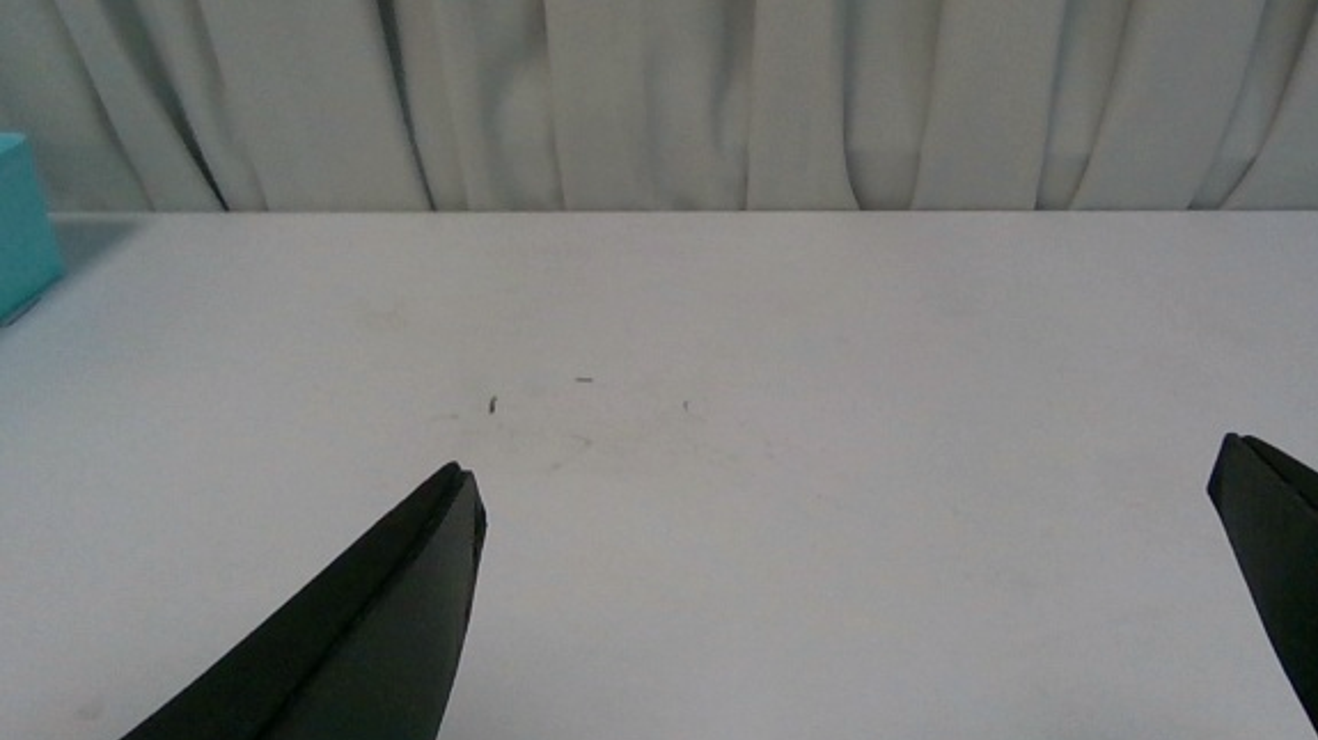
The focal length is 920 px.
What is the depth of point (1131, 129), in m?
0.631
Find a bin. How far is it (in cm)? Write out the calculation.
Position in the image: (19, 221)
Edge pixels: (32, 145), (32, 303)
Size in the image = 303 − 145 = 158 px
Actual size ≈ 10.4 cm
Distance = focal length × actual size ÷ size in the image = 920 × 10.4 ÷ 158 = 60.6 cm
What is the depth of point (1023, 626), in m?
0.394
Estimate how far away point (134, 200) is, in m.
0.681
